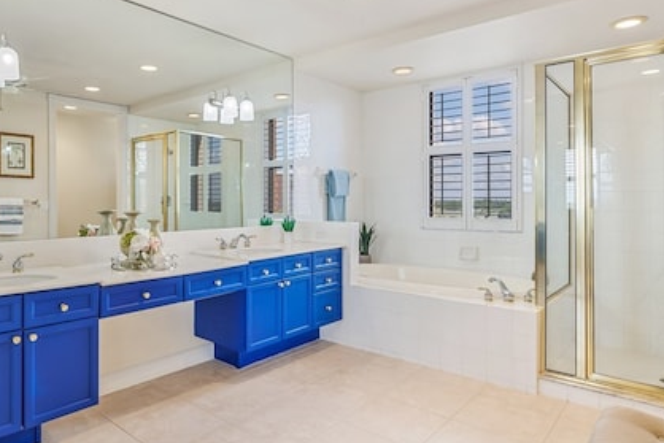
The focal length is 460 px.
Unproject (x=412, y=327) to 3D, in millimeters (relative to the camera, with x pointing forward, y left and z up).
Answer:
(3679, -587, -811)

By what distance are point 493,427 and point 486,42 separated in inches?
102

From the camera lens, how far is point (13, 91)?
2.31 m

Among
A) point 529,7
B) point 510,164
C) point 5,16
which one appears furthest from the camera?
point 510,164

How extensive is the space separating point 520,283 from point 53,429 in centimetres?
360

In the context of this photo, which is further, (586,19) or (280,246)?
(280,246)

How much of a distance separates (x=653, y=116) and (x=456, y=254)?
1.84 meters

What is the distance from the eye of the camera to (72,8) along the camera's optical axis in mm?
2457

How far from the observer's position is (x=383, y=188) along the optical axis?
5030 millimetres

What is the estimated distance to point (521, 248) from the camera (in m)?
4.33

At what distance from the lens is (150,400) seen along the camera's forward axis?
276 cm

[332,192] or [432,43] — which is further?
[332,192]

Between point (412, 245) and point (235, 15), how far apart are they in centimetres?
289

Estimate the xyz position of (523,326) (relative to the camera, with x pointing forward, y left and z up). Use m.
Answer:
(3.26, -1.23, -0.68)

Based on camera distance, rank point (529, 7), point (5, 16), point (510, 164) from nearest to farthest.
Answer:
1. point (5, 16)
2. point (529, 7)
3. point (510, 164)

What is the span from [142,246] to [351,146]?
288 cm

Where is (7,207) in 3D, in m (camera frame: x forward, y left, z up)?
(2.31, 1.82, 0.08)

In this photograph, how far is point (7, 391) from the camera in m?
1.93

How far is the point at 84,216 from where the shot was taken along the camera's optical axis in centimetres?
267

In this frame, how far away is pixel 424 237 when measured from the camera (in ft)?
15.8

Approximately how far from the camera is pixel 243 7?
9.56ft

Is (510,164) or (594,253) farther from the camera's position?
(510,164)

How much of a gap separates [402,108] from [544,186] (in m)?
1.89
